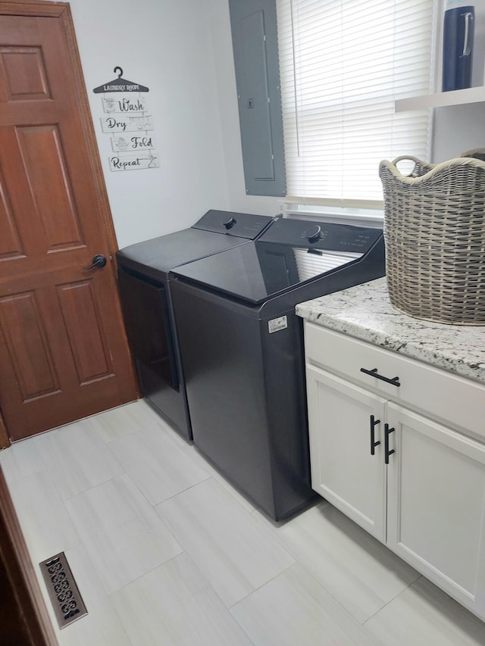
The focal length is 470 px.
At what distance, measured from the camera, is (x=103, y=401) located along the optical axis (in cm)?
281

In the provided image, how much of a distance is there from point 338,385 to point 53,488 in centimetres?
147

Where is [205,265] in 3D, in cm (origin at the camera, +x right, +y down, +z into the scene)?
(-16, -25, 206)

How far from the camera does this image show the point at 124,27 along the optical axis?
241 centimetres

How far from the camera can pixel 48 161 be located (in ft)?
7.75

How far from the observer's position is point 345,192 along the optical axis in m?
2.16

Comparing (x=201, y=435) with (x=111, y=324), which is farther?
(x=111, y=324)

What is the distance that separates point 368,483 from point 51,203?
1992mm

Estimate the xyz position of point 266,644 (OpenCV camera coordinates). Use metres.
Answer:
(0.07, 0.96, 1.41)

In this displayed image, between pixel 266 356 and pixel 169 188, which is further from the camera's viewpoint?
pixel 169 188

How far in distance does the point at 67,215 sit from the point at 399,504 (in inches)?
81.0

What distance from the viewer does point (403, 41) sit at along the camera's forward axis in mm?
1732

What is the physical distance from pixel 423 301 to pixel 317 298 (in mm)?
410

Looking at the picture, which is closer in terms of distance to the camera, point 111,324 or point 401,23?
point 401,23

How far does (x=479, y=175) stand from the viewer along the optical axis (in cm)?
111

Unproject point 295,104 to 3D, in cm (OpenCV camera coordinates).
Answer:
(25, -103, 224)

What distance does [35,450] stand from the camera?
2.50 meters

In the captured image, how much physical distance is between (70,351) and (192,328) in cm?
97

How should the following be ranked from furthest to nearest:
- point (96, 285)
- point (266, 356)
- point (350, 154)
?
point (96, 285) → point (350, 154) → point (266, 356)

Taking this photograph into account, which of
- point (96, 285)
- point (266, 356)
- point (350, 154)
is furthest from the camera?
point (96, 285)

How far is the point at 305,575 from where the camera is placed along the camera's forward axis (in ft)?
5.33

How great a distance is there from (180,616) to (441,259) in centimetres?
136

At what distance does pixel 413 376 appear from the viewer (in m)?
1.25
